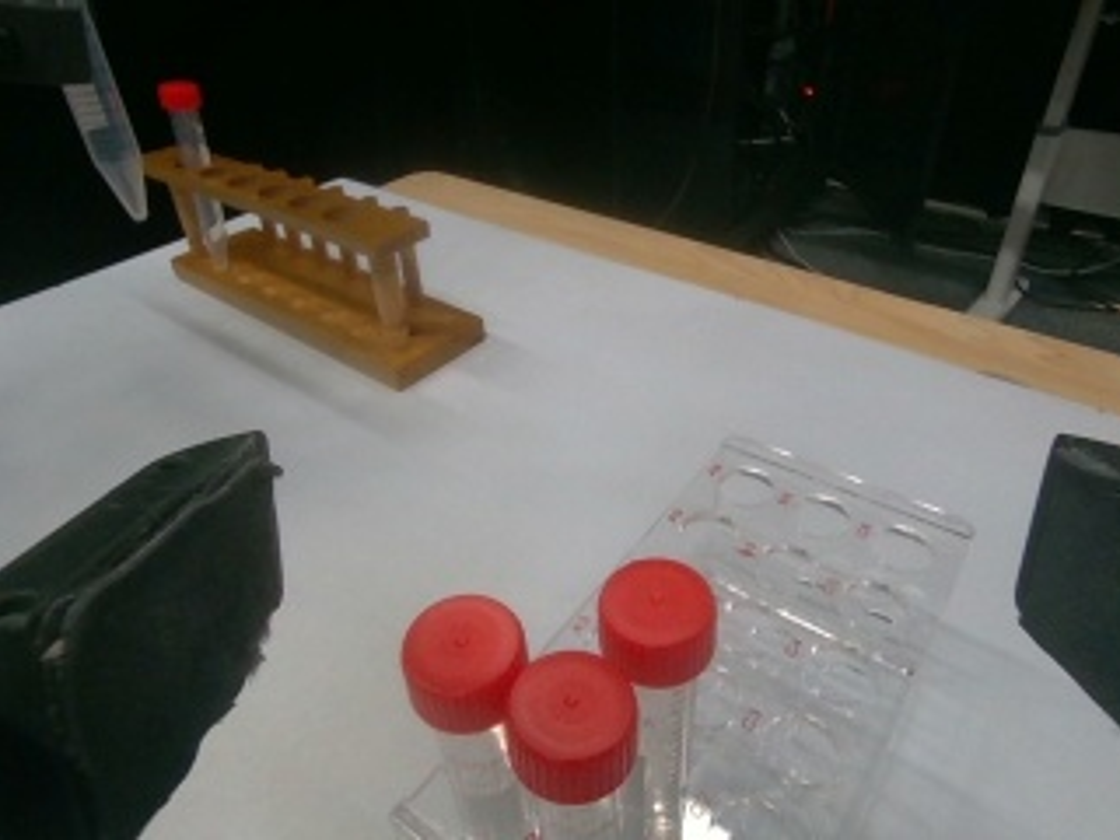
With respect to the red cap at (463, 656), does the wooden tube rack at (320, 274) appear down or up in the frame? up
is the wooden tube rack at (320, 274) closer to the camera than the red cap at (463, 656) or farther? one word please farther
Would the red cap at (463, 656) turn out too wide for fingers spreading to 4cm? no
